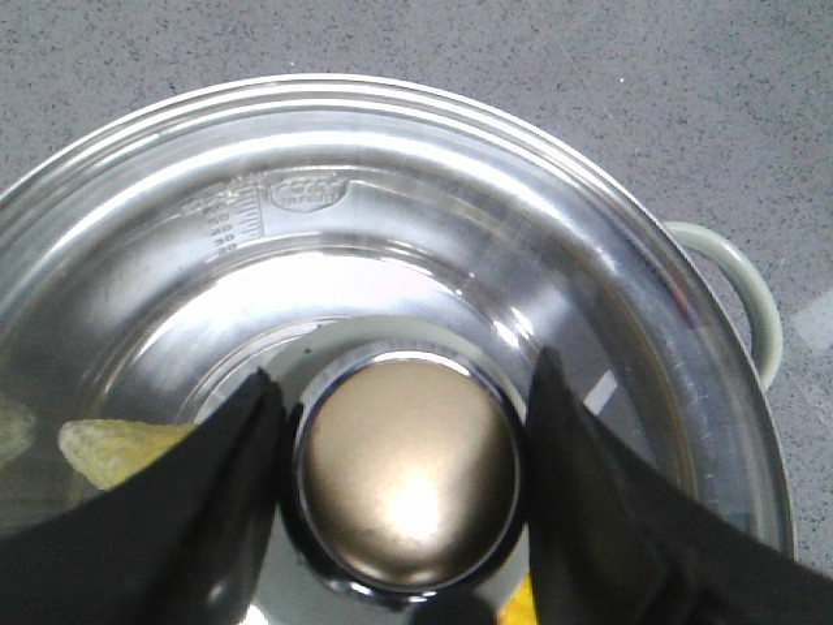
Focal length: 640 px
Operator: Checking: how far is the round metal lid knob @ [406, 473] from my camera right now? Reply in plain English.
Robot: The round metal lid knob @ [406, 473] lies at roughly 10.4 cm from the camera.
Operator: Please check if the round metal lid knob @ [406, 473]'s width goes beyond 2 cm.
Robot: yes
